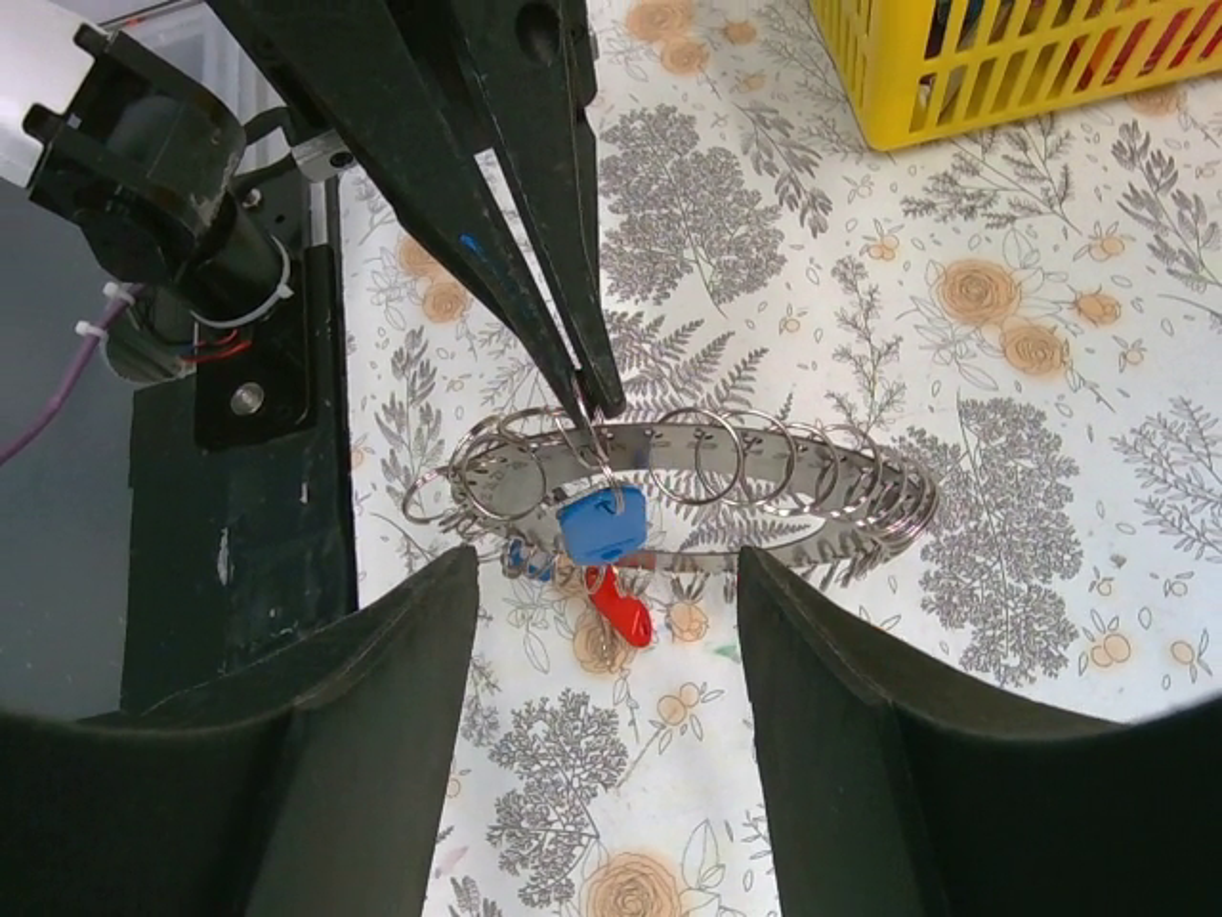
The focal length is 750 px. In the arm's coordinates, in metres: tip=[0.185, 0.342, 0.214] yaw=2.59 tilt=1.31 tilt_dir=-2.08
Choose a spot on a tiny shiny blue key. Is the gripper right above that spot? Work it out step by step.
Tiny shiny blue key: pixel (600, 535)
Spot straight below the gripper: (679, 700)
Gap right in the picture ≈ -0.007 m
Gap up in the picture ≈ 0.018 m
Picture right, in the arm's axes = (cos(yaw), sin(yaw)) = (cos(2.59), sin(2.59)) = (-0.852, 0.524)
Picture up, in the arm's axes = (-sin(yaw), cos(yaw)) = (-0.524, -0.852)
Move = gap right × picture right + gap up × picture up = -0.007 × (-0.852, 0.524) + 0.018 × (-0.524, -0.852) = (-0.003, -0.019) m
New position = tip + move = (0.185, 0.342) + (-0.003, -0.019) = (0.182, 0.323) m
Distance to move = √((-0.003)² + (-0.019)²) = 0.019 m
Lined up (within 0.02 m)? 0.019 < 0.02, so yes
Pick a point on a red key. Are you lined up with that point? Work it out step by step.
Red key: pixel (625, 612)
Spot straight below the gripper: (679, 700)
Gap right in the picture ≈ -0.021 m
Gap up in the picture ≈ 0.035 m
Picture right, in the arm's axes = (cos(yaw), sin(yaw)) = (cos(2.59), sin(2.59)) = (-0.852, 0.524)
Picture up, in the arm's axes = (-sin(yaw), cos(yaw)) = (-0.524, -0.852)
Move = gap right × picture right + gap up × picture up = -0.021 × (-0.852, 0.524) + 0.035 × (-0.524, -0.852) = (0.000, -0.041) m
New position = tip + move = (0.185, 0.342) + (0.000, -0.041) = (0.185, 0.301) m
Distance to move = √(0.000² + (-0.041)²) = 0.041 m
Lined up (within 0.02 m)? 0.041 ≥ 0.02, so no
